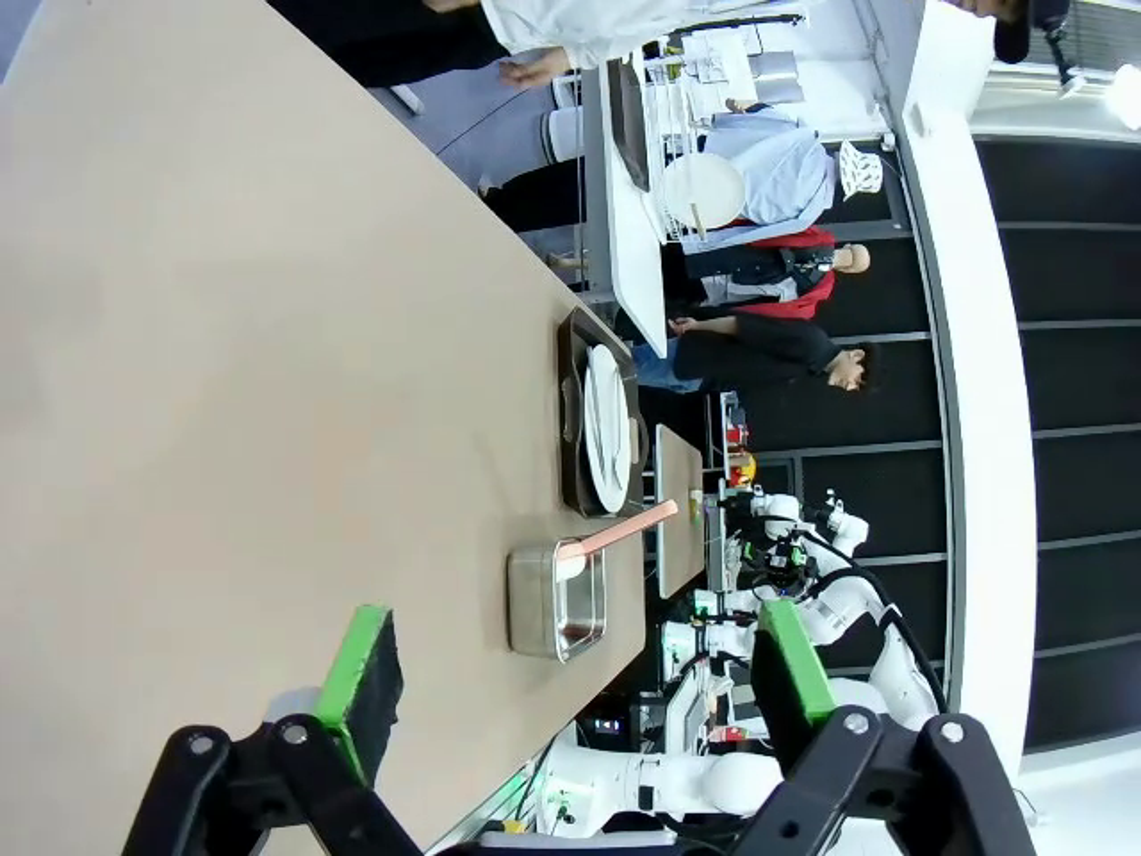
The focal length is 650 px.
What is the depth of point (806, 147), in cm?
219.3
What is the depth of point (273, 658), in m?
0.326
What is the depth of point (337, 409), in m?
0.404
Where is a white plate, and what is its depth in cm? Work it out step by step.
Position in the image: (603, 477)
Endpoints: (601, 346), (612, 512)
Size in the image = sqrt((612 - 601)**2 + (512 - 346)**2) = 166 px
Real size ~ 24.8 cm
Depth = focal length * real size / size in the image = 650 * 24.8 / 166 = 97.1 cm
